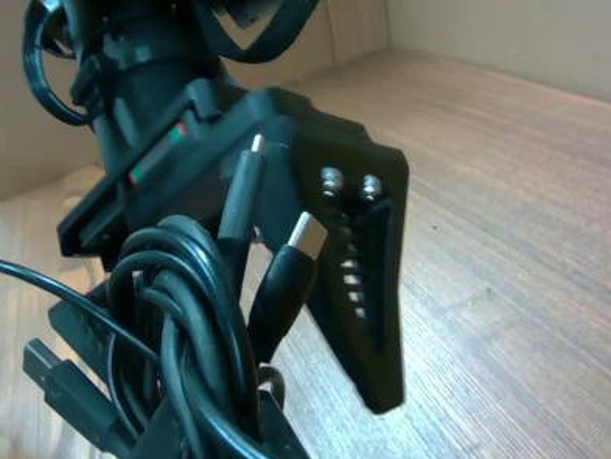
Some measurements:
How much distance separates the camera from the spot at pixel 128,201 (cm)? Looks like 16.5cm.
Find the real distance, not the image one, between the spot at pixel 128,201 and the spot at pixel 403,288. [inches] Approximately 12.4in.
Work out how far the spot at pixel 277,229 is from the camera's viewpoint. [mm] The depth is 129mm.
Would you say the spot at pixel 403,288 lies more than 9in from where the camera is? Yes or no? yes
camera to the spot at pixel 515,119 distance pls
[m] 0.632m from the camera.
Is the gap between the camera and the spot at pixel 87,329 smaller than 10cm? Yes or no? no
